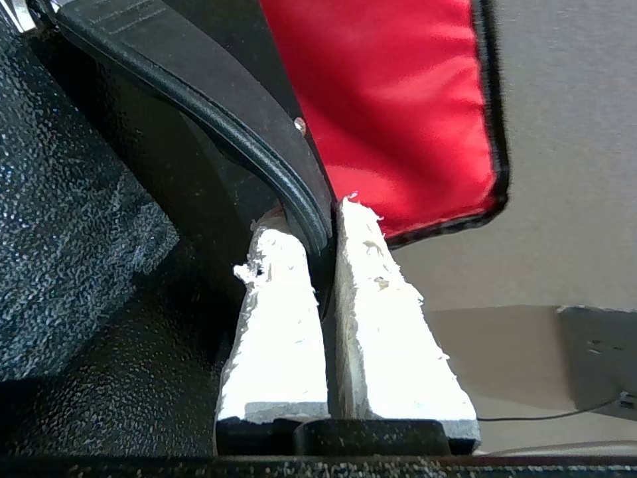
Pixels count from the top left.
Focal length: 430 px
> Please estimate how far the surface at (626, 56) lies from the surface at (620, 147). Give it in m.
0.060 m.
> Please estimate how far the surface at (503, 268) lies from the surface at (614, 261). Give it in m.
0.079 m.
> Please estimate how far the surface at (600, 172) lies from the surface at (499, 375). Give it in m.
0.288 m.
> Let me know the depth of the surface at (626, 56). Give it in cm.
25.2 cm.
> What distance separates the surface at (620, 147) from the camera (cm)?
28.8 cm.
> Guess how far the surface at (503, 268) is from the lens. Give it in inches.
15.4 in.
